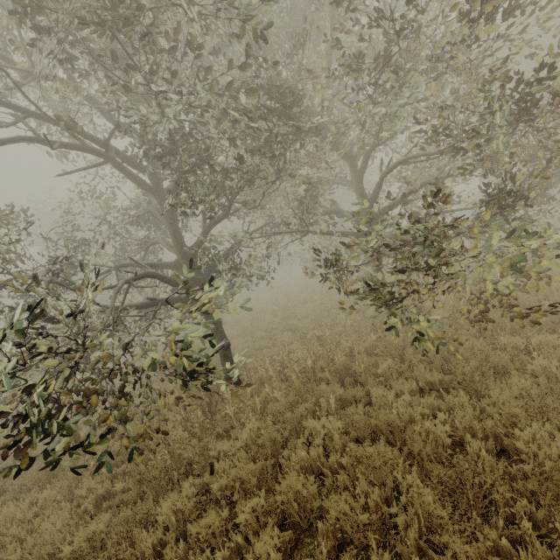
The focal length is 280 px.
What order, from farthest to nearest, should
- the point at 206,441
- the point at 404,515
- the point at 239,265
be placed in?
the point at 239,265 > the point at 206,441 > the point at 404,515

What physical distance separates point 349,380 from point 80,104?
8.28m

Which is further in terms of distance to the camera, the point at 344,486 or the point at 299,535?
the point at 344,486

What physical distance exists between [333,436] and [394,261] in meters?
3.32

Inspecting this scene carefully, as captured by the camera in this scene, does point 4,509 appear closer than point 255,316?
Yes

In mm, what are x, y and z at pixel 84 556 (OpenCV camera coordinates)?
(-3028, 4275, 4336)

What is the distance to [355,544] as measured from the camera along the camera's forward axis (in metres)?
3.28

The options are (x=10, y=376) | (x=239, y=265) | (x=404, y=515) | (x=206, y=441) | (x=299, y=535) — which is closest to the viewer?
(x=10, y=376)

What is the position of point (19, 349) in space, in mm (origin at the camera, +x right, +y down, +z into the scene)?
(-2437, 651, 2621)

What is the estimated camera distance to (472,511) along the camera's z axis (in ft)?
9.41

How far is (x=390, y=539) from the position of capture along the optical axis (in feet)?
10.5

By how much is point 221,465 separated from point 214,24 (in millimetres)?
10102

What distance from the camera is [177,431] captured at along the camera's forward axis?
6.10 meters

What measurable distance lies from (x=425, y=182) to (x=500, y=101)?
400cm

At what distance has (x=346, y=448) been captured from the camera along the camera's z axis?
437 centimetres

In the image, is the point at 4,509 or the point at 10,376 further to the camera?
the point at 4,509

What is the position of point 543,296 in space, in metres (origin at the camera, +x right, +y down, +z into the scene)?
(7.23, 0.44, 7.67)

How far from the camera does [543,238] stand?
3.84m

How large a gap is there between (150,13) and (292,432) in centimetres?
799

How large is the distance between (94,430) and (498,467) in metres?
5.20

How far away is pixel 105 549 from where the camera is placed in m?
4.14

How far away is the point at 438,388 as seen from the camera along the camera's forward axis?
562cm

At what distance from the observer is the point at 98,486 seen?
18.4ft
